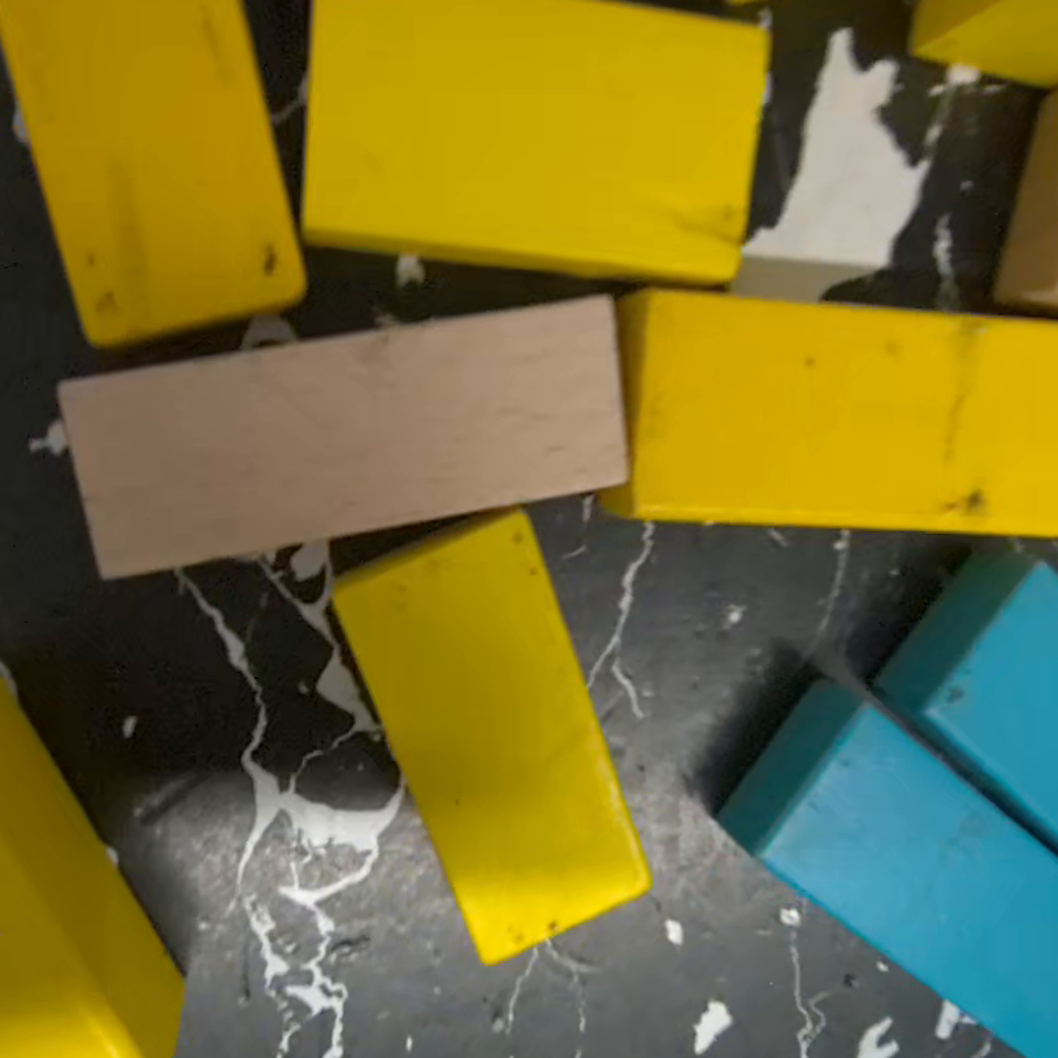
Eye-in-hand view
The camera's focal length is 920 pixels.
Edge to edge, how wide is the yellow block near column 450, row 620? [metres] It measures about 0.029 m.
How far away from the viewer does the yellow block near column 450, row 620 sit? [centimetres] The yellow block near column 450, row 620 sits about 13.1 cm away.
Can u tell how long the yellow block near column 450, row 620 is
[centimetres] 6.0 cm.
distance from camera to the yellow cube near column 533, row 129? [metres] Depth: 0.121 m.
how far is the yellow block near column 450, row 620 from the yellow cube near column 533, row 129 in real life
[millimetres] Approximately 62 mm.
